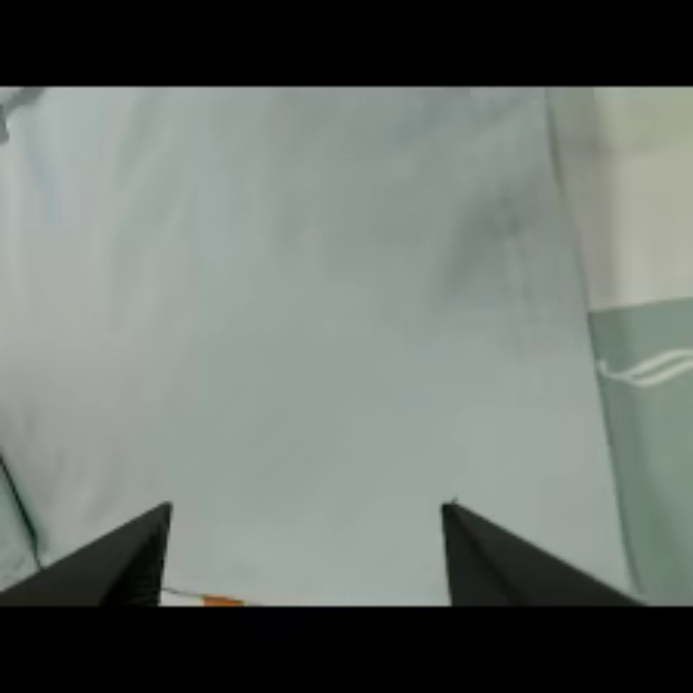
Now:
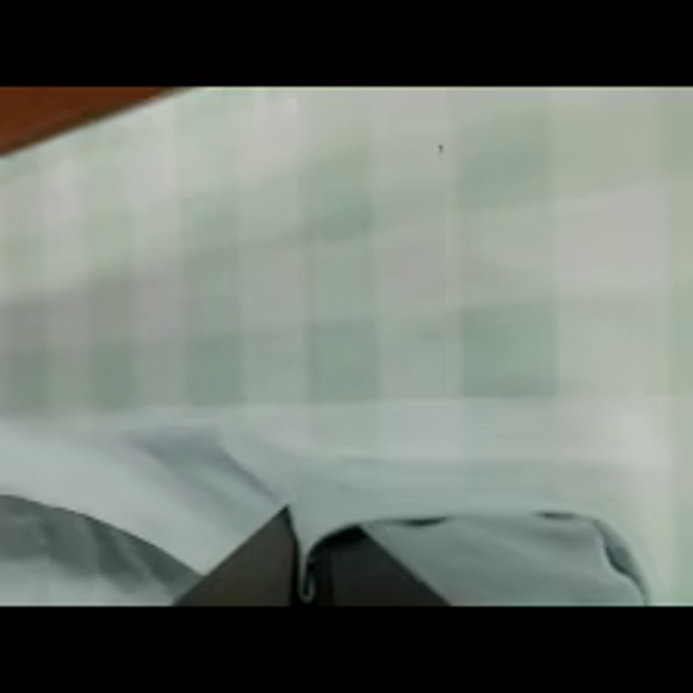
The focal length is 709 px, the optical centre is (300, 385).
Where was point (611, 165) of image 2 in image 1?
out of view
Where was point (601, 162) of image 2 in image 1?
out of view
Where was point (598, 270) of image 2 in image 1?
out of view
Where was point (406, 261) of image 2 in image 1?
out of view
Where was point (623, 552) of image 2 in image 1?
out of view
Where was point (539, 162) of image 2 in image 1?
out of view
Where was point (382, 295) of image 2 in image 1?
out of view
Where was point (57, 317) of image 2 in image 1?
out of view
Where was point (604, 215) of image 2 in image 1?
out of view
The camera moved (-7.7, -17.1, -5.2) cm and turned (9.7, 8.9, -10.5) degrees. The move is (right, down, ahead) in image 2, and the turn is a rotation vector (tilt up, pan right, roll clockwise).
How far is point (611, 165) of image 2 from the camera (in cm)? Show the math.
In image 1: out of view, so can't triangulate
Depth by eye ≈ 26.7 cm
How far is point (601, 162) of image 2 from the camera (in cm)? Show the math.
In image 1: out of view, so can't triangulate
Depth by eye ≈ 26.8 cm
